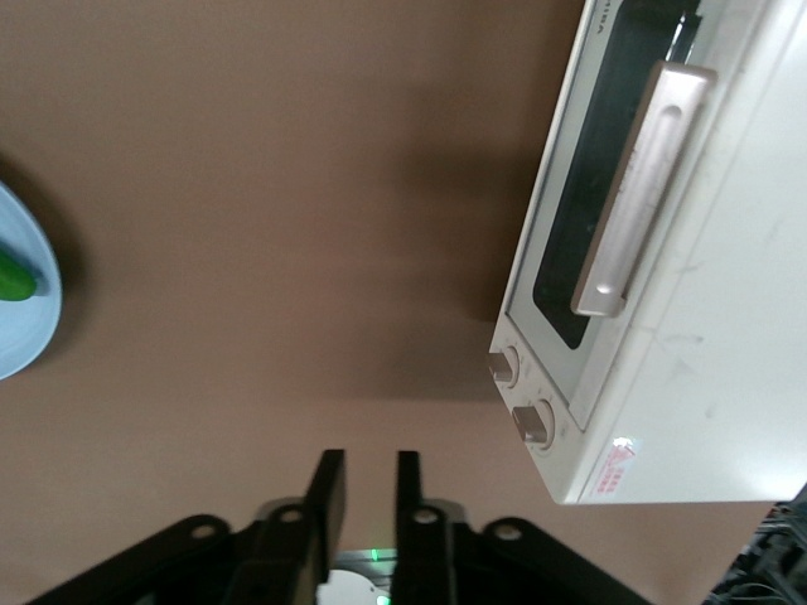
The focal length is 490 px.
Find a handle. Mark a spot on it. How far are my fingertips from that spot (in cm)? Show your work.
Where the fingertips would meet: at (378, 470), depth ≈ 15.5 cm
Handle: at (639, 189), depth ≈ 24.8 cm
Ahead = object depth − fingertip depth = 24.8 − 15.5 = 9.3 cm
Right of the fingertips ≈ 12.8 cm
Down from the fingertips ≈ -11.2 cm
Total distance = √(ahead² + right² + down²) = √(9.3² + 12.8² + (-11.2)²) = 19.4 cm
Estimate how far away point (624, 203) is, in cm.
25.1
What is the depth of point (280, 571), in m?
0.082
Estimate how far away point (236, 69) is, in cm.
35.7
